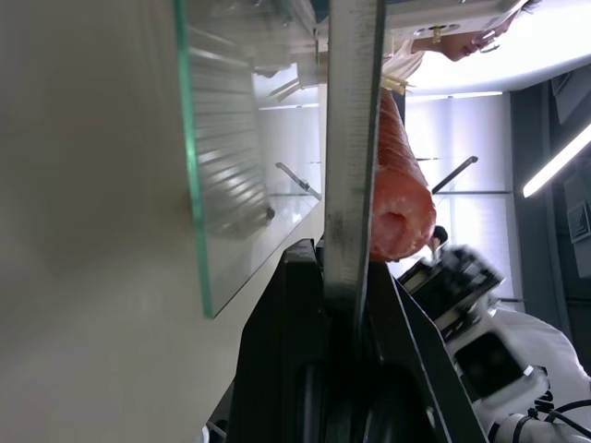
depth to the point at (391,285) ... 6.8 cm
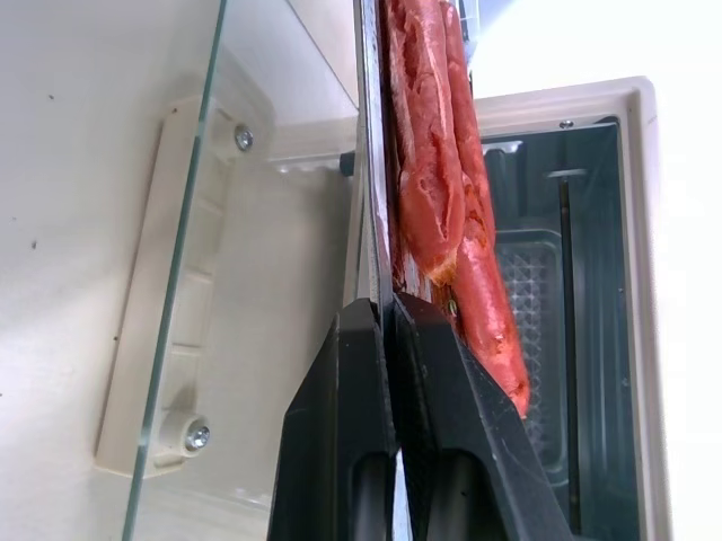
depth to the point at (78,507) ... 14.1 cm
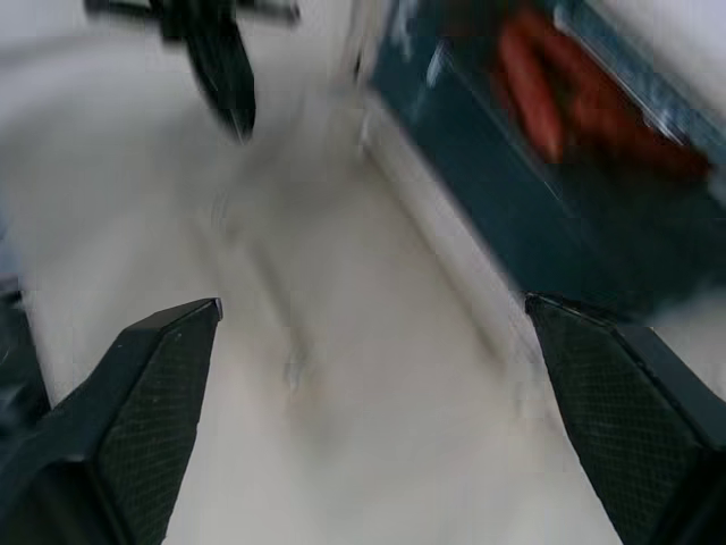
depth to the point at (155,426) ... 6.9 cm
